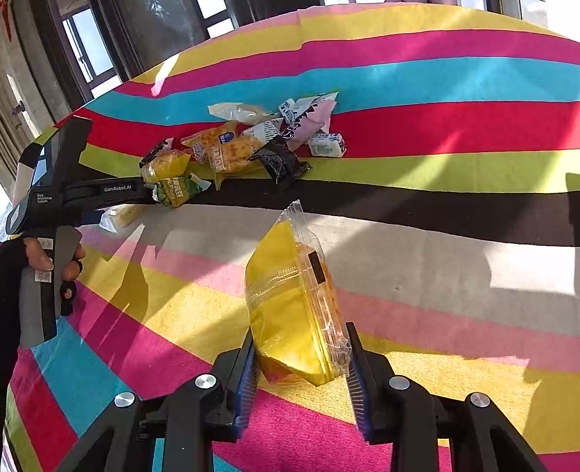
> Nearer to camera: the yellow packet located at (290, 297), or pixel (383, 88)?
the yellow packet located at (290, 297)
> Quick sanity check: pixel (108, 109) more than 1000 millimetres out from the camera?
no
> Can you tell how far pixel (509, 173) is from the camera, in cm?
approximately 15.7 centimetres
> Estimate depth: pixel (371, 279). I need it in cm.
approximately 15.1 centimetres
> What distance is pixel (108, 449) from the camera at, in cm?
approximately 4.3 centimetres
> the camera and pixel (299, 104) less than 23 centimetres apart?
no
